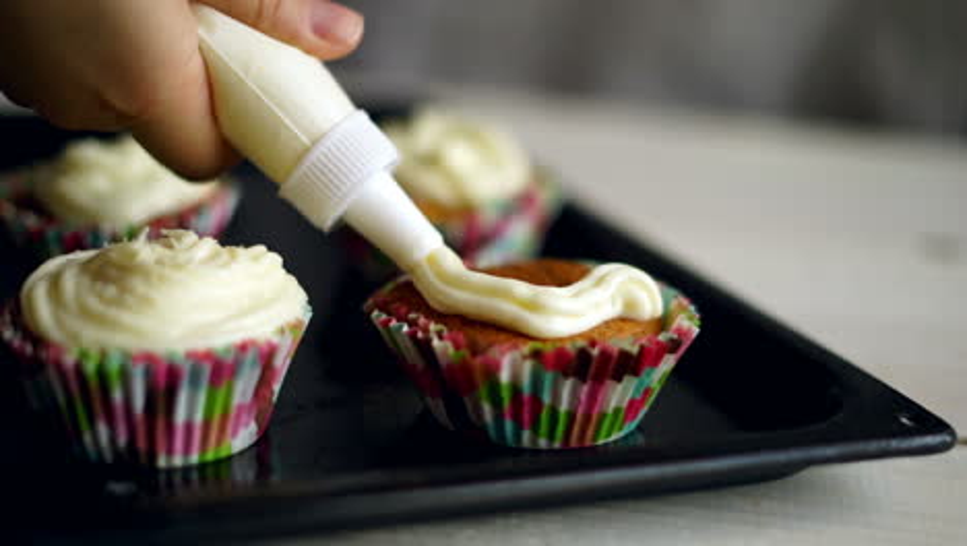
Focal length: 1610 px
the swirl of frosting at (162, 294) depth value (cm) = 33.2
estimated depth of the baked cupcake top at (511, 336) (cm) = 35.1
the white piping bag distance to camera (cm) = 36.1
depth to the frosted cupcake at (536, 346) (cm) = 34.7
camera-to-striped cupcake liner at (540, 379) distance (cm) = 34.7
